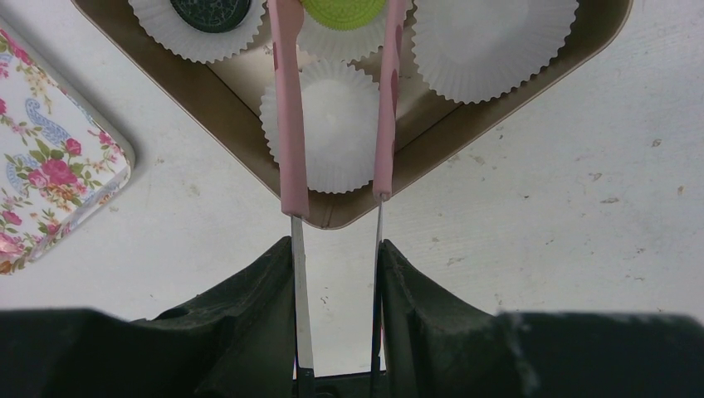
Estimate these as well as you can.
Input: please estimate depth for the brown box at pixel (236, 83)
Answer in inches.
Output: 9.0in
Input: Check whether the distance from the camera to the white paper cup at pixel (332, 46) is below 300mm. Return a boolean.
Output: true
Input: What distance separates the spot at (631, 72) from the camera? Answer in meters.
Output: 0.204m
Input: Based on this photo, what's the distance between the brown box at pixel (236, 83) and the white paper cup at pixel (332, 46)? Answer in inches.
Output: 2.8in
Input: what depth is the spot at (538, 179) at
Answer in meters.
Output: 0.243m
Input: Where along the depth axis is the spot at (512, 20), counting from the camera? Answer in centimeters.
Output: 19.1cm
